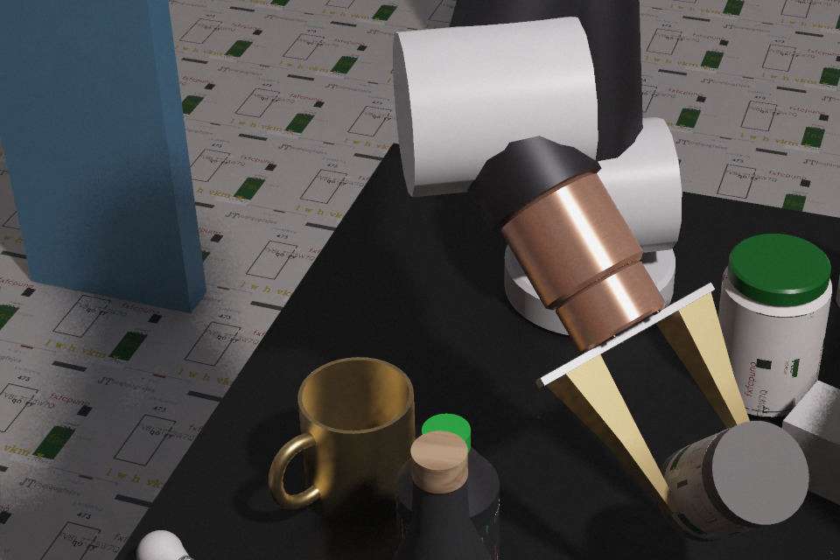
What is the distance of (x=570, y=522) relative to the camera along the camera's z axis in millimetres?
1117

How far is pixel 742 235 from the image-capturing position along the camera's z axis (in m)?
1.384

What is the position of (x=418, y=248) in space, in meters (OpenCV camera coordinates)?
(-0.001, -0.028, 1.381)

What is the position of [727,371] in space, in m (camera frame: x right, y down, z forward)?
(0.194, 0.058, 1.008)

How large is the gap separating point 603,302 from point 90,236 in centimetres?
173.6

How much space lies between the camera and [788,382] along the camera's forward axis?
117.1cm

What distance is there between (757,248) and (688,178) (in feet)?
5.794

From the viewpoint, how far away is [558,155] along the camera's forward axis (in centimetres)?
98.8

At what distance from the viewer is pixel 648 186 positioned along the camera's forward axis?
4.011ft

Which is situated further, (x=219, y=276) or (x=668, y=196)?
(x=219, y=276)

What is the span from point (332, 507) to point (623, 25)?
41.8 cm

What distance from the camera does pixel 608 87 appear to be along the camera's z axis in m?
1.207

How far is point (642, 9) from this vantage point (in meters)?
3.430

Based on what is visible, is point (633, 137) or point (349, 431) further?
point (633, 137)

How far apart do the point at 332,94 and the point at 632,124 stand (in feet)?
6.545

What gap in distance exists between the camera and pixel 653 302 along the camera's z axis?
99.0cm

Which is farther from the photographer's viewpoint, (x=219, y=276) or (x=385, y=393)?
(x=219, y=276)
